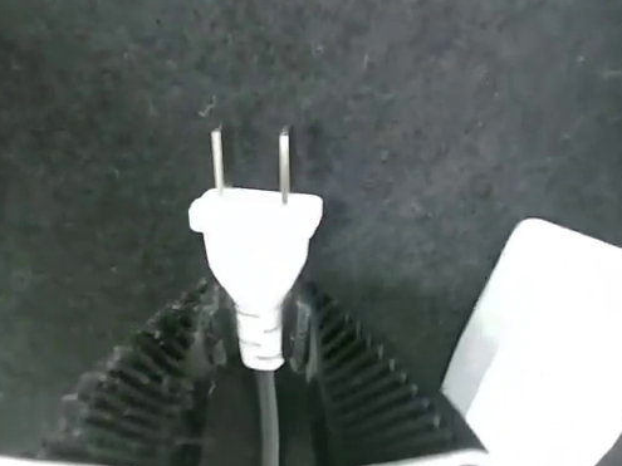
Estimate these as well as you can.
- From the two-prong plug at pixel (256, 241), how far is the black table at pixel (499, 77)?
a. 10 centimetres
b. 3 centimetres
c. 6 centimetres
- c.
- How far does the spot at pixel (42, 398) lie from the point of view of this shot?
a. 23 centimetres
b. 8 centimetres
c. 13 centimetres
- c.
- What's the z-distance of the white block at pixel (562, 353) from the camera?
a. 43 centimetres
b. 22 centimetres
c. 11 centimetres
- c.
- What's the range from the camera to the black table at pixel (499, 77)?
a. 16 centimetres
b. 24 centimetres
c. 36 centimetres
d. 11 centimetres
- d.
